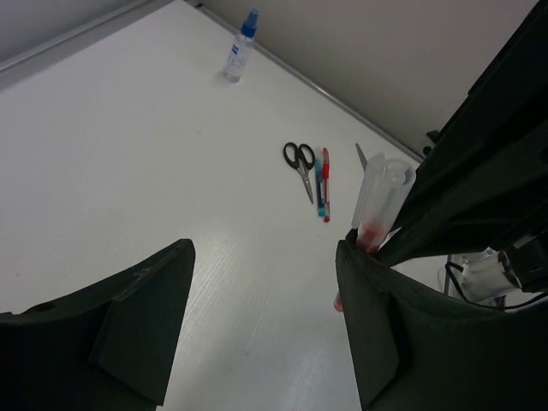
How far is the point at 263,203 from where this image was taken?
49.3cm

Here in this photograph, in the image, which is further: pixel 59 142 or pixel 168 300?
pixel 59 142

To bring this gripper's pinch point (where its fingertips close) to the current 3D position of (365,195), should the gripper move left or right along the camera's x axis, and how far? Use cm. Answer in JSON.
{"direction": "right", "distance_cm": 3.8}

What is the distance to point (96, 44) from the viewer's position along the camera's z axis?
51.4cm

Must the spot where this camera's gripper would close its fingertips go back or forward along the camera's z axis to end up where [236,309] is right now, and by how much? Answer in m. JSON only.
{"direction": "forward", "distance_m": 0.253}

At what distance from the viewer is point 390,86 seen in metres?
0.721

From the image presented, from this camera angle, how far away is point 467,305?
0.075 meters

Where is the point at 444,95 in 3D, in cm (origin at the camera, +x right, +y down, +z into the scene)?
(35.1, -23.9, 69.2)

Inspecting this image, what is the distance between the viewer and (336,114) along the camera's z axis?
0.675 meters

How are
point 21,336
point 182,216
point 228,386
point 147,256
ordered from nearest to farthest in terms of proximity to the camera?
point 21,336
point 228,386
point 147,256
point 182,216

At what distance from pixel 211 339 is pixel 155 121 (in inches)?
12.41

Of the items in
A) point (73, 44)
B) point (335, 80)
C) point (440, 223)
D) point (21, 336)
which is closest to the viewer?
point (21, 336)

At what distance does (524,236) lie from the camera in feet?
0.530

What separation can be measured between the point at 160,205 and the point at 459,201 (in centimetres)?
36.8

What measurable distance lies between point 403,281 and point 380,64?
2.320 ft

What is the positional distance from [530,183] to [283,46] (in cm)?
72.1

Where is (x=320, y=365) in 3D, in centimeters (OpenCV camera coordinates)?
(5.5, 19.1, 41.0)

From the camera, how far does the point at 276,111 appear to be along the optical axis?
1.985 ft

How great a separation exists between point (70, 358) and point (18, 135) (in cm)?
44.6

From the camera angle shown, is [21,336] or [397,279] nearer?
[21,336]

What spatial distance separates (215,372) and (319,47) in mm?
658

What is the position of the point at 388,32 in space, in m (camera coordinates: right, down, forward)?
(0.218, -0.345, 0.646)

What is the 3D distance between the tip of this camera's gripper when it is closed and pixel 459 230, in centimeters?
9.2

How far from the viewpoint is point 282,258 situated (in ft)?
1.514

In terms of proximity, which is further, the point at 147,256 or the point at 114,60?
the point at 114,60

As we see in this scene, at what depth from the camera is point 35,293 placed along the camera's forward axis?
328 mm

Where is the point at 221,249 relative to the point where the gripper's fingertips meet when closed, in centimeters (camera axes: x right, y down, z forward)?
(-6.5, 3.5, 28.2)
